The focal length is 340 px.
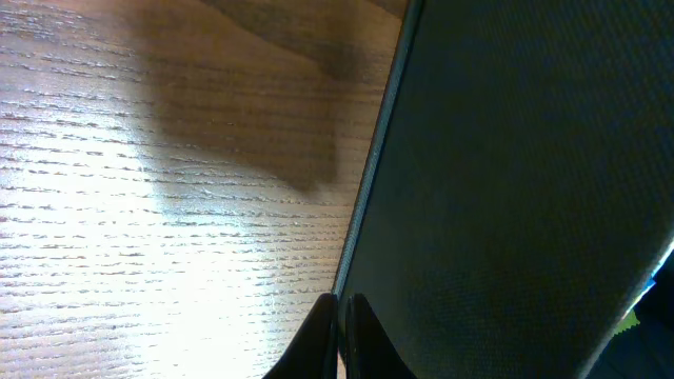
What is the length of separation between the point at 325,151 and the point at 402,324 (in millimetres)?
58

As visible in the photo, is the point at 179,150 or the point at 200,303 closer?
the point at 179,150

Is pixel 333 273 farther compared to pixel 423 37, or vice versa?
pixel 333 273

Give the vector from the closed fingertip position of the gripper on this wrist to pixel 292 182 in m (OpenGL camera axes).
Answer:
(-0.015, 0.036, -0.018)

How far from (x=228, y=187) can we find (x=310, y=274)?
4.8 cm

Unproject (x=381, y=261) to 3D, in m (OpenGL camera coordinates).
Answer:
(0.011, -0.019, -0.091)

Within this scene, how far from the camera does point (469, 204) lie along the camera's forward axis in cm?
6.4

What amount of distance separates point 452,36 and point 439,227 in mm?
39

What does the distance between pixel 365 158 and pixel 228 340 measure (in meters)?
0.088

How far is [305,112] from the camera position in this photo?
10.5cm

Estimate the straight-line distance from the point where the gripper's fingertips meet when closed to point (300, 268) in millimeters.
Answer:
37

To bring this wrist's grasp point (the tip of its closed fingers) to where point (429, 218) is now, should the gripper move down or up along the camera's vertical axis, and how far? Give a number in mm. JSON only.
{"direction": "up", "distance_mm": 28}

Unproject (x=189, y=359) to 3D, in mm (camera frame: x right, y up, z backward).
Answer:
(-58, -65, -129)

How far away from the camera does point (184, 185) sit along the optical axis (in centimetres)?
10.1

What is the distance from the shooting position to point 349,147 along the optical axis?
11.5 centimetres

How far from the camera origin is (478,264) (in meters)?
0.061

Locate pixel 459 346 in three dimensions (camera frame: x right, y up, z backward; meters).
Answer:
(0.023, -0.030, -0.064)

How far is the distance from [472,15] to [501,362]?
6.3 cm

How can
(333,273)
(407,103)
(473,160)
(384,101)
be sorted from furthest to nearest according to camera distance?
(333,273) → (384,101) → (407,103) → (473,160)

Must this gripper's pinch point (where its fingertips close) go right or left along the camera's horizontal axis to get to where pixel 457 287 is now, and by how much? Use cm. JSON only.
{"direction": "right", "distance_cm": 2.3}

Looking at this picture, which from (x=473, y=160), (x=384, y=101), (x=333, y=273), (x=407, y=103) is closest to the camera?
(x=473, y=160)

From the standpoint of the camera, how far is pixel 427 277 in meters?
0.073

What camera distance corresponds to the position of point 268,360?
144 millimetres

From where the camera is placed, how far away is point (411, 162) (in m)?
0.081

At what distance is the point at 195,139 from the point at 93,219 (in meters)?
0.037

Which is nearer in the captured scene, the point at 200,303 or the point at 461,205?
the point at 461,205

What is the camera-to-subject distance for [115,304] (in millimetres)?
110
